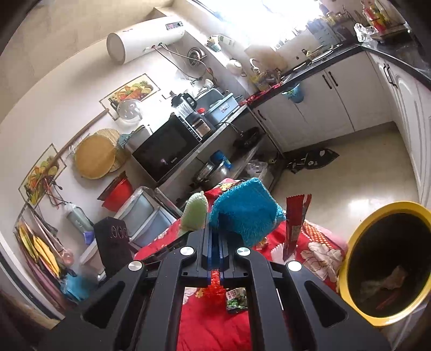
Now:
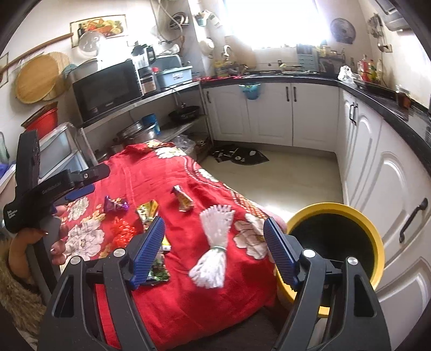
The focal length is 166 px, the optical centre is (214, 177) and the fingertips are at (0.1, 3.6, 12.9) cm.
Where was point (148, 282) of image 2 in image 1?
[234, 310]
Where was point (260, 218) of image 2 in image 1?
[322, 244]
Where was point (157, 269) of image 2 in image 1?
[241, 300]
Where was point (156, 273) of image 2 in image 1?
[240, 303]
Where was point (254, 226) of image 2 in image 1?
[316, 254]
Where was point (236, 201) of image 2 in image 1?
[302, 231]
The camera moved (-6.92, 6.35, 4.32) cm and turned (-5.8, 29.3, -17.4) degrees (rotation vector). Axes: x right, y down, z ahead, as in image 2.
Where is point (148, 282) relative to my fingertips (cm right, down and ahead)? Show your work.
Match in image 1: (234, 310)
Lens distortion: too large to triangulate
Depth by eye ≈ 21.1 cm
Right of the camera ≈ -10.5 cm
Down from the camera ≈ 16.8 cm
From the fingertips = (right, down, depth) − fingertips = (-10.5, 16.8, 21.1) − (0.1, 3.6, 12.9) = (-10.6, 13.2, 8.2) cm
Between the fingers? no
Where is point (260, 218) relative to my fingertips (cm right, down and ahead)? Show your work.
Match in image 1: (322, 244)
Lens distortion: too large to triangulate
Depth by eye ≈ 29.5 cm
Right of the camera ≈ 8.6 cm
Down from the camera ≈ 7.7 cm
From the fingertips = (right, down, depth) − fingertips = (8.6, 7.7, 29.5) − (0.1, 3.6, 12.9) = (8.5, 4.1, 16.6) cm
Between the fingers? no
